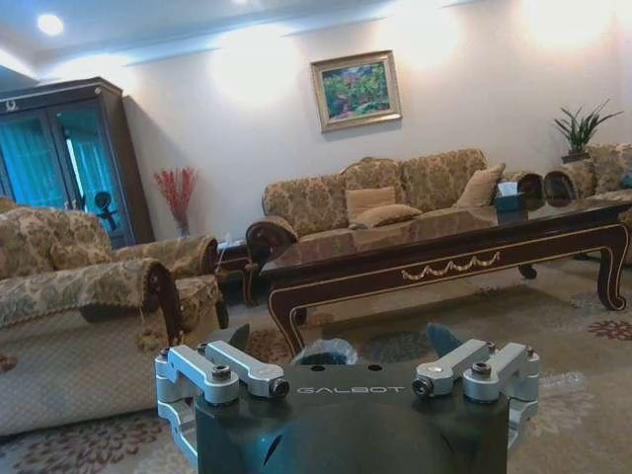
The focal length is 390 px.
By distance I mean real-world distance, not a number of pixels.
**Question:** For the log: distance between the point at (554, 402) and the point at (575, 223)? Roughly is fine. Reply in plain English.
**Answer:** Roughly 88 cm.

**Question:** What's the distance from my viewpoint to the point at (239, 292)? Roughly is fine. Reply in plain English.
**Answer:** The camera is 363 cm from the point at (239, 292).

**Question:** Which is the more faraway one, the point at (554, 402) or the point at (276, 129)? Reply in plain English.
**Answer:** The point at (276, 129), it's more distant.

